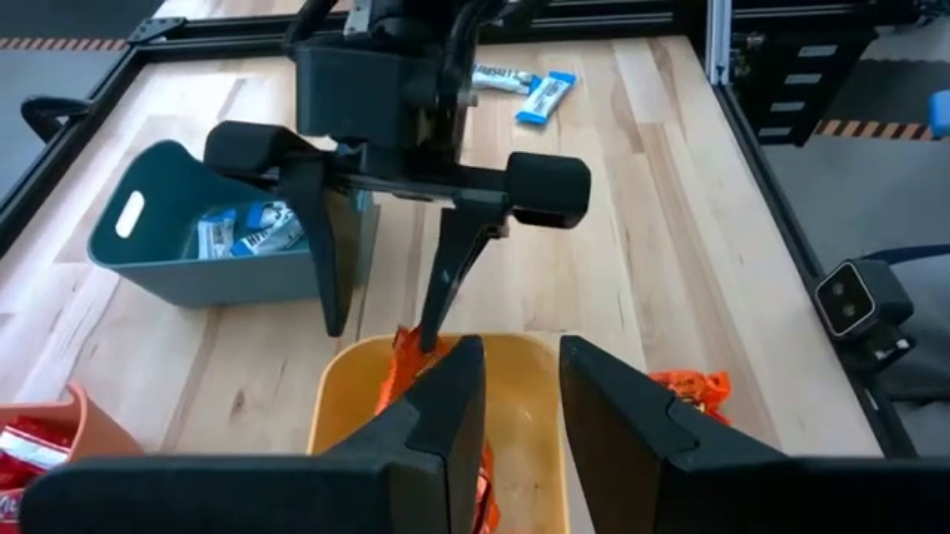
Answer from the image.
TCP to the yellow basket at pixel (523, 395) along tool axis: 179 millimetres
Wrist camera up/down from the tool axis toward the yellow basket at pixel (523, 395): down
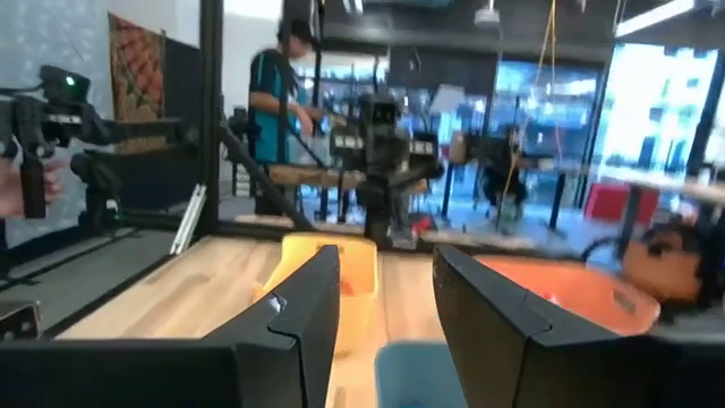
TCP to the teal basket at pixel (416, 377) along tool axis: 150 millimetres
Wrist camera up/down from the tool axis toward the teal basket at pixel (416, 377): down
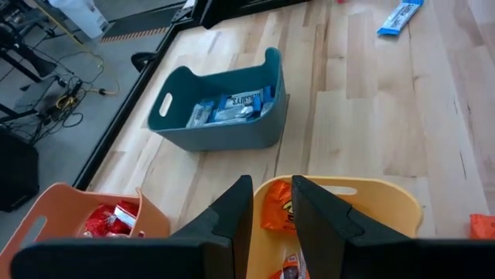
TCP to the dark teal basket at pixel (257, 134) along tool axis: 216 millimetres
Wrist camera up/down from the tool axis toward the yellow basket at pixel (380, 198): down
